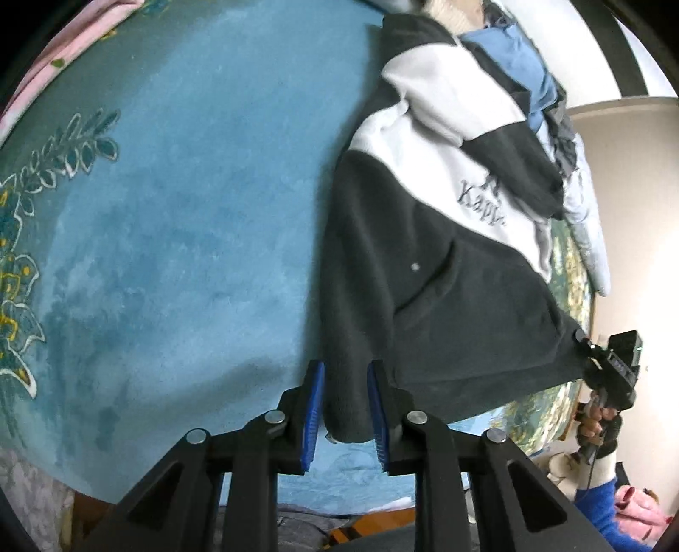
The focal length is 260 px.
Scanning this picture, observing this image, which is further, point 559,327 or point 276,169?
point 559,327

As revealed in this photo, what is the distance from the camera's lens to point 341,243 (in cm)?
18.8

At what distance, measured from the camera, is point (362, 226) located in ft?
0.619

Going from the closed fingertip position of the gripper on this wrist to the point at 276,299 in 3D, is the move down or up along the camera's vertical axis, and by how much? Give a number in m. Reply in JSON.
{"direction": "up", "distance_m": 0.033}

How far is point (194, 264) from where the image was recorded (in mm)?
153

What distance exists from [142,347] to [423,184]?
274mm

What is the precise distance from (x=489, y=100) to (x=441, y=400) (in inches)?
14.84

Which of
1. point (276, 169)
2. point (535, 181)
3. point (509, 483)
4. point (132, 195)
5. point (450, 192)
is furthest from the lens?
point (535, 181)

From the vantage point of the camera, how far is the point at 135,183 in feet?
0.419

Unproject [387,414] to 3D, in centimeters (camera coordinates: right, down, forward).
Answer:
(1.5, 3.8, 7.9)

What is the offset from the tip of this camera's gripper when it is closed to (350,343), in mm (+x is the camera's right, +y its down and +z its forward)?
(6, -2, 51)

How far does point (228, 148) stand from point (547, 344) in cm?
45.0

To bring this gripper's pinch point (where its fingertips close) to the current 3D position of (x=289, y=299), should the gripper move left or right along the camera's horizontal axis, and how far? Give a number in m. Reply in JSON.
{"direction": "left", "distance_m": 0.038}

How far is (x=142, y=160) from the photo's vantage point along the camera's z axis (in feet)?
0.420

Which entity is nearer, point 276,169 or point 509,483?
point 509,483

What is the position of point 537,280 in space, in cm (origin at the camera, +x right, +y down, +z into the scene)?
(28.1, -2.5, 30.1)

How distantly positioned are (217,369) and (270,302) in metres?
0.061

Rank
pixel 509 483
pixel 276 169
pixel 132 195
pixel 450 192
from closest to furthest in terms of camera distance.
pixel 509 483
pixel 132 195
pixel 276 169
pixel 450 192

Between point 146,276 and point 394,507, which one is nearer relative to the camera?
point 146,276

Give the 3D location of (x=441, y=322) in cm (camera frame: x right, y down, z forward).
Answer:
(9.1, 2.3, 22.9)

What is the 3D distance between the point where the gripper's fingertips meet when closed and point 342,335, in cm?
5.1

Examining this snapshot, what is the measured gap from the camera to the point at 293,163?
0.184 metres

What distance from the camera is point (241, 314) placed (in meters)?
0.169

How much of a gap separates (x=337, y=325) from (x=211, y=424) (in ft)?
0.393

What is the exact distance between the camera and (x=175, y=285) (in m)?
0.147

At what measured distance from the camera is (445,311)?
230 mm

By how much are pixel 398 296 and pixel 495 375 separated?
18.5cm
